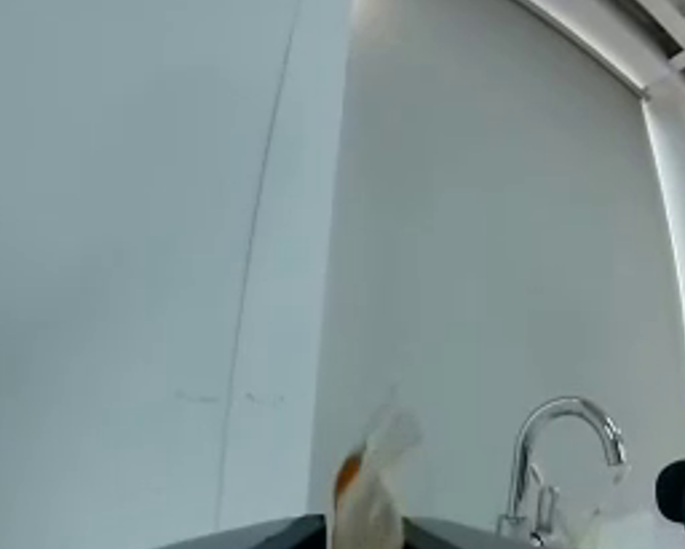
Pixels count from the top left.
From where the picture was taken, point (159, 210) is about 44.1 centimeters away.
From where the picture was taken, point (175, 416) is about 38.0 centimeters away.
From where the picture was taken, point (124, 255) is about 41.1 centimeters away.
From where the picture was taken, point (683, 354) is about 120.6 centimeters away.
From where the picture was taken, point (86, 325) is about 37.5 centimeters away.
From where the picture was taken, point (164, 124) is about 47.5 centimeters away.
